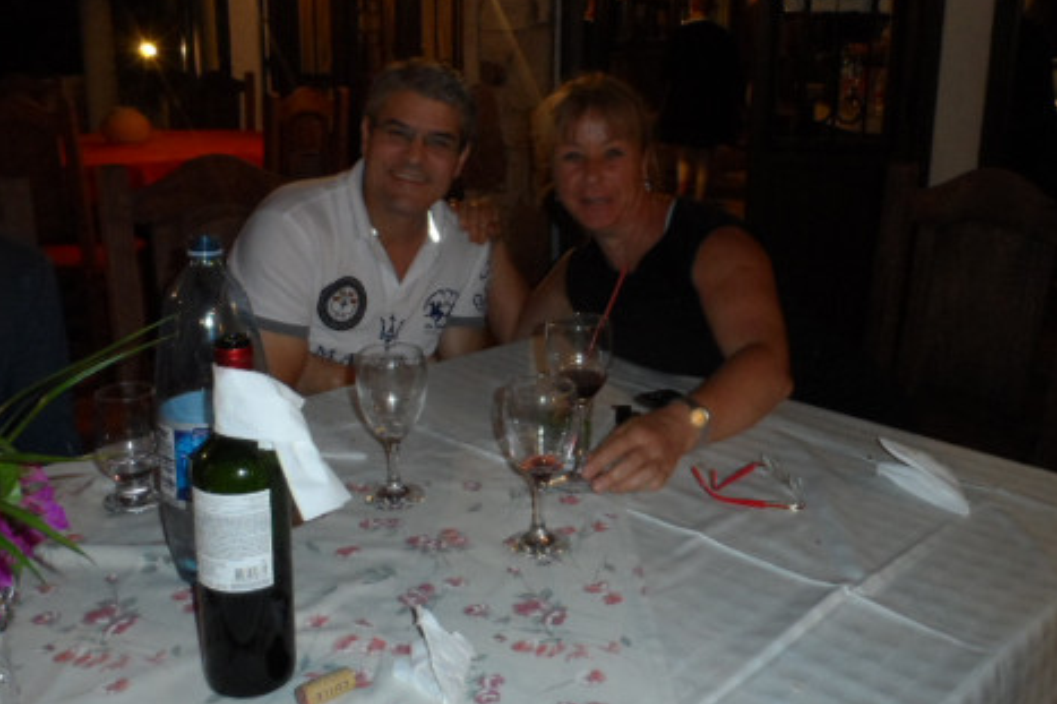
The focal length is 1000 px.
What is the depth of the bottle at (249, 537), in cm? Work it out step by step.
Edges: (236, 332), (249, 699)
Actual span ≈ 31.0 cm
Apparent span = √((249 − 236)² + (699 − 332)²) = 367 px
Depth = focal length × actual span / apparent span = 1000 × 31.0 / 367 = 84.5 cm
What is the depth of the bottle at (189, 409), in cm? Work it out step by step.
Edges: (196, 237), (193, 579)
Actual span ≈ 32.9 cm
Apparent span = √((196 − 193)² + (579 − 237)²) = 342 px
Depth = focal length × actual span / apparent span = 1000 × 32.9 / 342 = 96.2 cm
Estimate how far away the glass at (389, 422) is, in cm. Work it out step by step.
Edges: (389, 343), (389, 509)
Actual span ≈ 19.4 cm
Apparent span = 509 − 343 = 166 px
Depth = focal length × actual span / apparent span = 1000 × 19.4 / 166 = 116.9 cm
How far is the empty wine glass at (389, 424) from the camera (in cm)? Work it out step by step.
Edges: (389, 343), (389, 509)
Actual span ≈ 19.5 cm
Apparent span = 509 − 343 = 166 px
Depth = focal length × actual span / apparent span = 1000 × 19.5 / 166 = 117.5 cm
